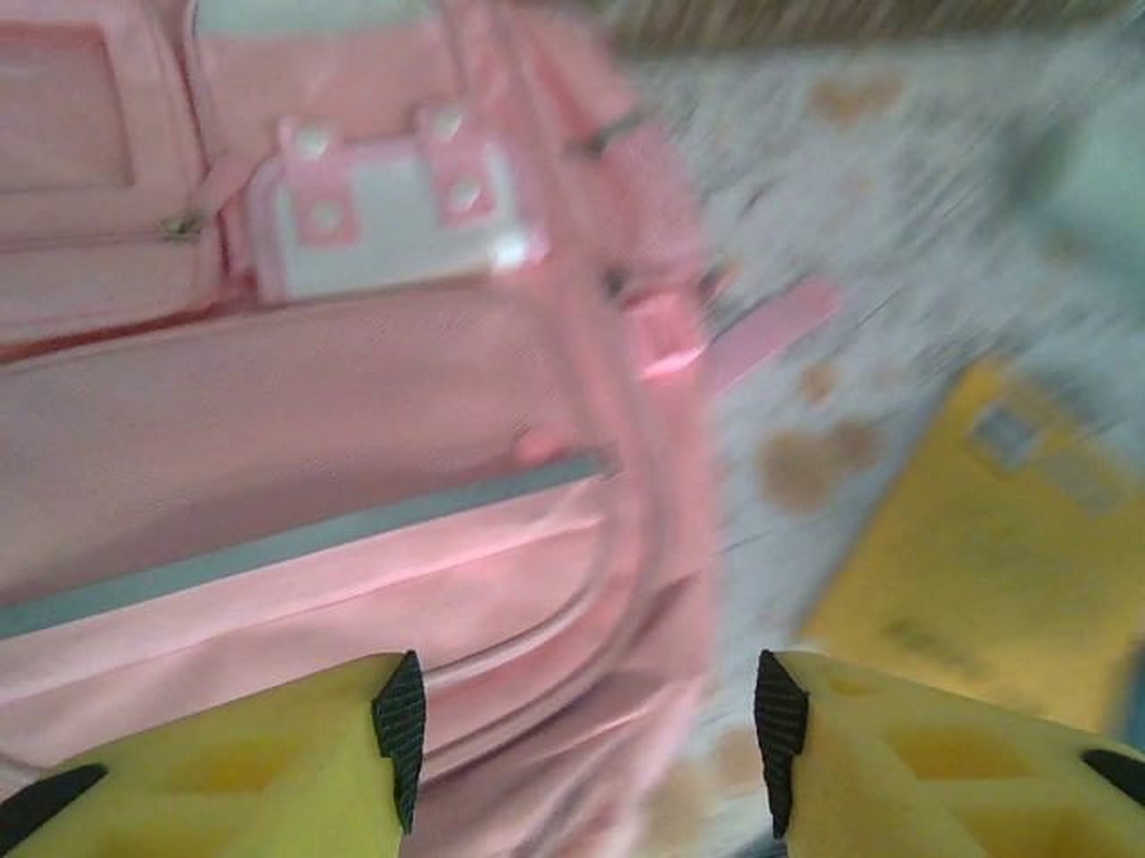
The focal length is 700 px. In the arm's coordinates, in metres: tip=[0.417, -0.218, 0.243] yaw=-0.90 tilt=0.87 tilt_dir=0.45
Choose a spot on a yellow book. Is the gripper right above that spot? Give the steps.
Yellow book: pixel (992, 585)
Spot straight below the gripper: (476, 706)
Gap right in the picture ≈ 0.261 m
Gap up in the picture ≈ 0.055 m
Picture right, in the arm's axes = (cos(yaw), sin(yaw)) = (cos(-0.90), sin(-0.90)) = (0.622, -0.783)
Picture up, in the arm's axes = (-sin(yaw), cos(yaw)) = (0.783, 0.622)
Move = gap right * picture right + gap up * picture up = 0.261 * (0.622, -0.783) + 0.055 * (0.783, 0.622) = (0.205, -0.170) m
Goal = tip + move = (0.417, -0.218) + (0.205, -0.170) = (0.622, -0.388) m
Length of the move = sqrt(0.205^2 + (-0.170)^2) = 0.266 m
Lined up (within 0.02 m)? 0.266 >= 0.02, so no
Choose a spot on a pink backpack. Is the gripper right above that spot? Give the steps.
Pink backpack: pixel (351, 263)
Spot straight below the gripper: (476, 706)
Gap right in the picture ≈ -0.058 m
Gap up in the picture ≈ 0.165 m
Picture right, in the arm's axes = (cos(yaw), sin(yaw)) = (cos(-0.90), sin(-0.90)) = (0.622, -0.783)
Picture up, in the arm's axes = (-sin(yaw), cos(yaw)) = (0.783, 0.622)
Move = gap right * picture right + gap up * picture up = -0.058 * (0.622, -0.783) + 0.165 * (0.783, 0.622) = (0.093, 0.148) m
Goal = tip + move = (0.417, -0.218) + (0.093, 0.148) = (0.510, -0.070) m
Length of the move = sqrt(0.093^2 + 0.148^2) = 0.175 m
Lined up (within 0.02 m)? 0.175 >= 0.02, so no
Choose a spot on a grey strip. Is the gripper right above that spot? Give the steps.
Grey strip: pixel (156, 581)
Spot straight below the gripper: (476, 706)
Gap right in the picture ≈ -0.100 m
Gap up in the picture ≈ 0.035 m
Picture right, in the arm's axes = (cos(yaw), sin(yaw)) = (cos(-0.90), sin(-0.90)) = (0.622, -0.783)
Picture up, in the arm's axes = (-sin(yaw), cos(yaw)) = (0.783, 0.622)
Move = gap right * picture right + gap up * picture up = -0.100 * (0.622, -0.783) + 0.035 * (0.783, 0.622) = (-0.035, 0.100) m
Goal = tip + move = (0.417, -0.218) + (-0.035, 0.100) = (0.382, -0.118) m
Length of the move = sqrt((-0.035)^2 + 0.100^2) = 0.106 m
Lined up (within 0.02 m)? 0.106 >= 0.02, so no
